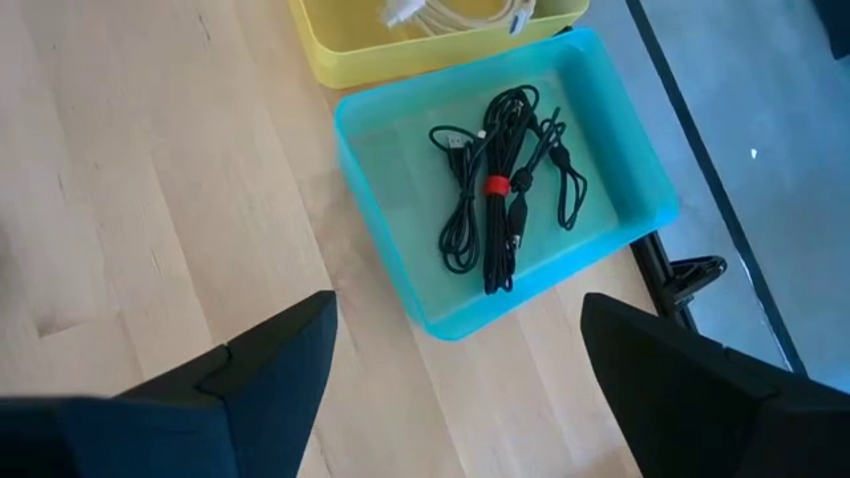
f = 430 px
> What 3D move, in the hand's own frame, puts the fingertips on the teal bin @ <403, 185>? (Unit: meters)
left 0.029, down 0.031, forward 0.263
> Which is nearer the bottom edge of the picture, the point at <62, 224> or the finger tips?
the finger tips
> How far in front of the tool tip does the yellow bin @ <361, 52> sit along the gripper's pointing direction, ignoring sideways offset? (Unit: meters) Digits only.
0.241
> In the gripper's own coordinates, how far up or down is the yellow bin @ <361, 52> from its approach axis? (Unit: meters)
up 0.072
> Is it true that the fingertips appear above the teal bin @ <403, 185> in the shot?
no
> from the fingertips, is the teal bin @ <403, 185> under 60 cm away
yes
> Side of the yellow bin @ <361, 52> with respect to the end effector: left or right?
left
